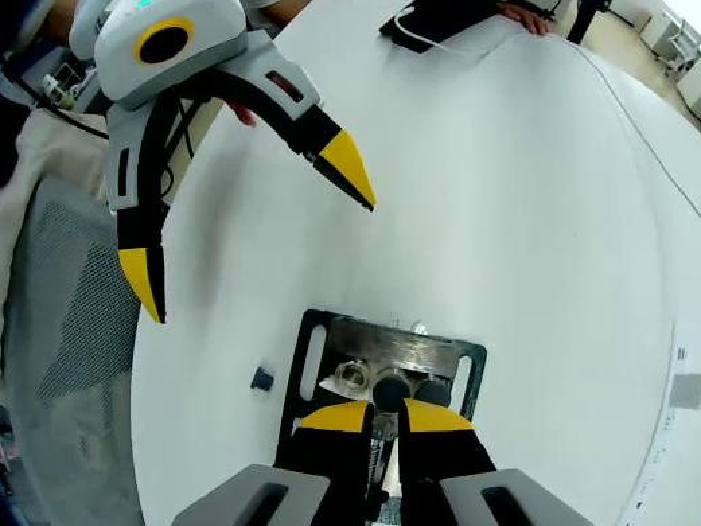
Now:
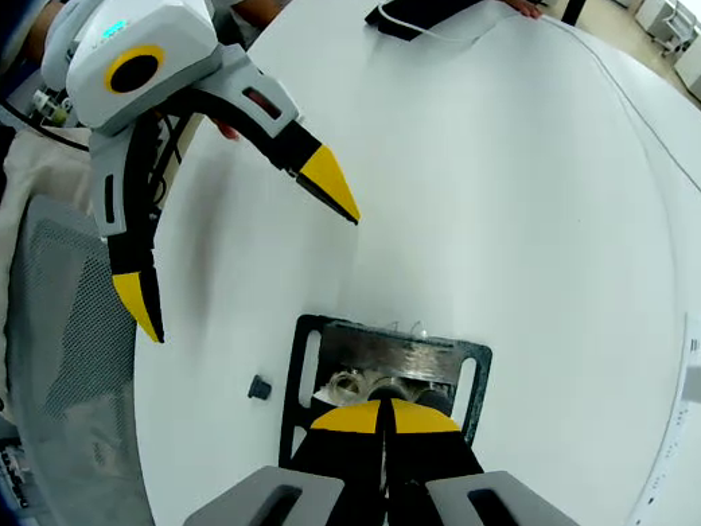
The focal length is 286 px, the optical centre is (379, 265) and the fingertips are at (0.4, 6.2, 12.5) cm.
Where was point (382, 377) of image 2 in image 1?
[385, 368]
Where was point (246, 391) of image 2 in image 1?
[248, 382]
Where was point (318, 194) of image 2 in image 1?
[335, 179]
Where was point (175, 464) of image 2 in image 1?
[168, 456]
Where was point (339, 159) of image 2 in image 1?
[358, 146]
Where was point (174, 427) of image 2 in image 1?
[170, 416]
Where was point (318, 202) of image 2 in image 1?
[334, 190]
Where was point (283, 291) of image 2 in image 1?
[289, 284]
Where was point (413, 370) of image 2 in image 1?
[415, 362]
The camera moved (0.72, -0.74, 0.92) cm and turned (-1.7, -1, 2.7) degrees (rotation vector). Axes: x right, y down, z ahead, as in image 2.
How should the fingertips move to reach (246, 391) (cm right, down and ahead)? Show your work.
Same point in image 1: (248, 382)
Lens distortion: too large to triangulate
Estimated depth: about 18.6 cm
Right of the camera: about -10.2 cm
Down from the camera: about 9.6 cm
Offset = (right, down, depth) - fingertips = (-10.2, 9.6, 18.6) - (0.4, 6.2, 12.5) = (-10.6, 3.4, 6.1) cm
Between the fingers? no
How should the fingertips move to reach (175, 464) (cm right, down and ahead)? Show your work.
Same point in image 1: (168, 456)
Lens distortion: too large to triangulate
Estimated depth: about 17.2 cm
Right of the camera: about -19.9 cm
Down from the camera: about 19.4 cm
Offset = (right, down, depth) - fingertips = (-19.9, 19.4, 17.2) - (0.4, 6.2, 12.5) = (-20.3, 13.2, 4.7) cm
Between the fingers? no
